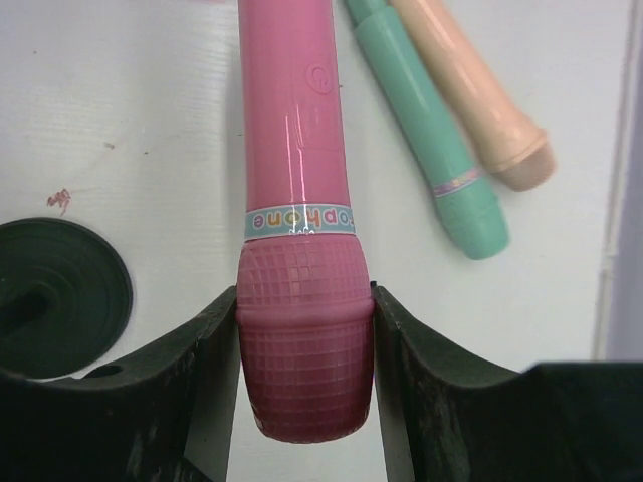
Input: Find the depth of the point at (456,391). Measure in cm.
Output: Around 5 centimetres.
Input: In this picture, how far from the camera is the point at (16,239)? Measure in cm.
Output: That's 25 centimetres.
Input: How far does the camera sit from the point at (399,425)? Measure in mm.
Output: Its depth is about 85 millimetres.
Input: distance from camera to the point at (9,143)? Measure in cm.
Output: That's 26 centimetres.
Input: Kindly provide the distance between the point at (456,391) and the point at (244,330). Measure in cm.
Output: Somewhere around 8 centimetres.
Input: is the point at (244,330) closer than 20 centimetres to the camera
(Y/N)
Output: Y
